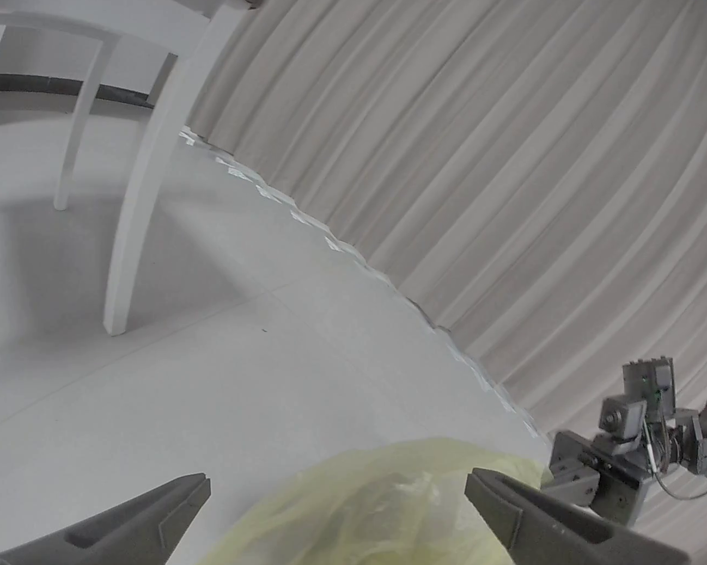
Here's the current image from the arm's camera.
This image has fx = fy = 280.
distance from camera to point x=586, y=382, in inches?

roughly 41.2 inches

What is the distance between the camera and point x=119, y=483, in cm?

roughly 18.2 centimetres

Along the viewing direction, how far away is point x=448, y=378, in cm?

roughly 92.8 centimetres

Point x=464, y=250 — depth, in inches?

roughly 46.5 inches

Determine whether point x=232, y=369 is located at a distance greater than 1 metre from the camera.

no

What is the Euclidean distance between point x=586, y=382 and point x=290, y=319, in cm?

roughly 134.3 centimetres

